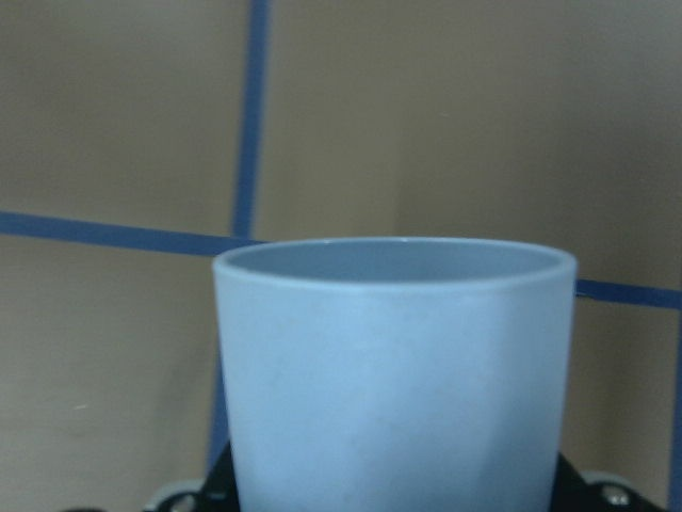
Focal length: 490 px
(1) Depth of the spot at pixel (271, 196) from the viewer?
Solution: around 24.4 cm
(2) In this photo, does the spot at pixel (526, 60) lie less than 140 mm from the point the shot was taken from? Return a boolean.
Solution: false
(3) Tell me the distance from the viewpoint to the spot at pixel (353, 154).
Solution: around 25.0 cm
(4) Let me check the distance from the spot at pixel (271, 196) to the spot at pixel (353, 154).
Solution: around 4.7 cm
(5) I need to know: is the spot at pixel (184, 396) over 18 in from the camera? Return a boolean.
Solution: false
